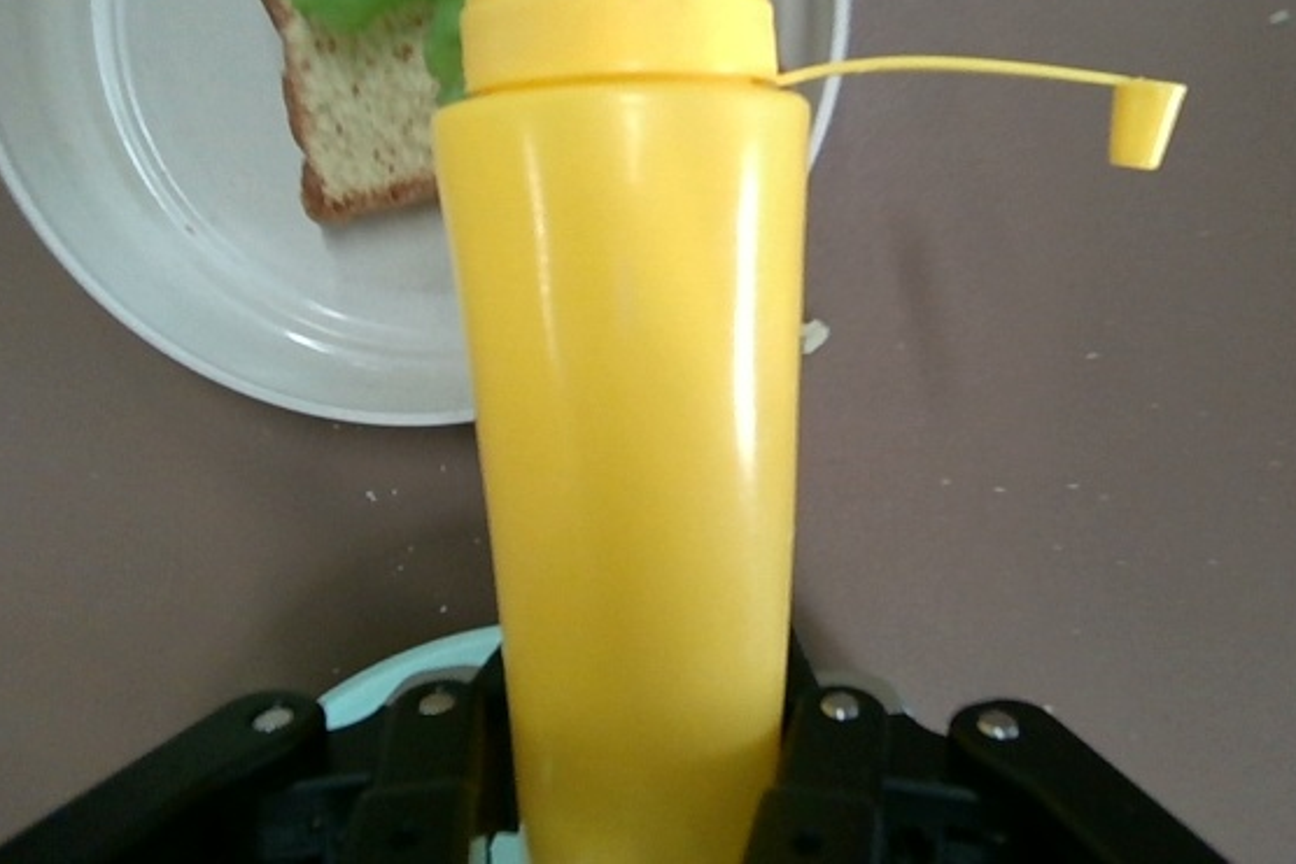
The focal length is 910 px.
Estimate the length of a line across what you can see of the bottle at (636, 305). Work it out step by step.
Actual size ≈ 3.7 cm
Edges: (462, 305), (800, 305)
Size in the image = 800 - 462 = 338 px
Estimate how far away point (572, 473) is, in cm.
9.4
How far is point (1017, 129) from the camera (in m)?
0.236
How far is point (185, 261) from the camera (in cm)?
21.3
